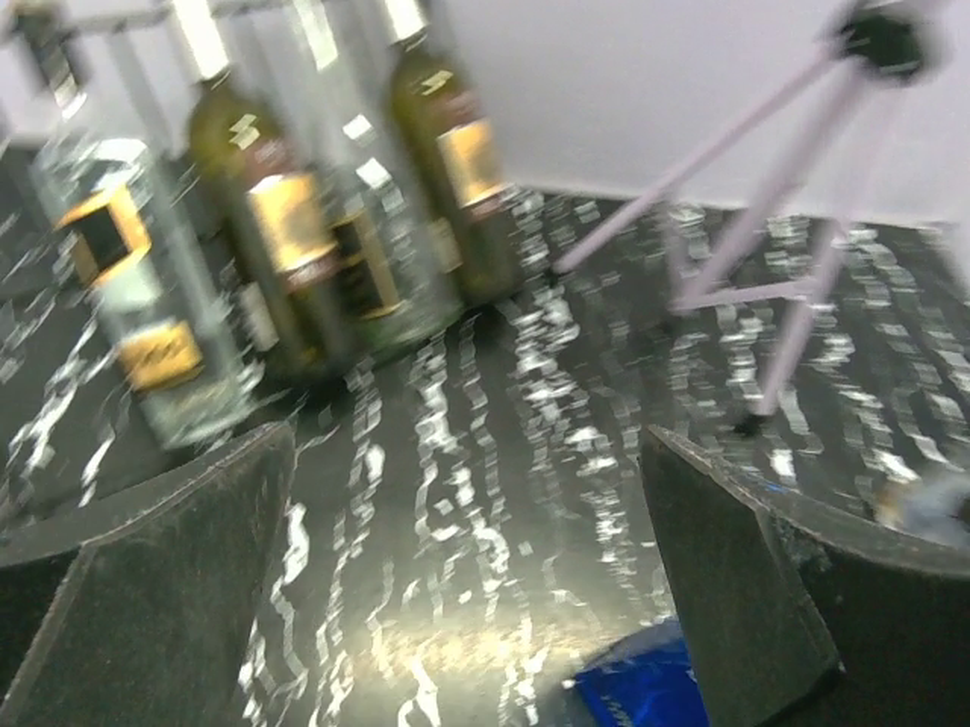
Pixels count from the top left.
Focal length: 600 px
lateral gap from the jaws to the wine bottle at x=250, y=170 (centimeters; positive means right) = -15
L/R of the black cap w.r.t. gripper = left
the wine bottle at x=250, y=170 depth along approach from the jaw tips (centimeters) = 27
the black cap distance along gripper axis (centimeters) = 29
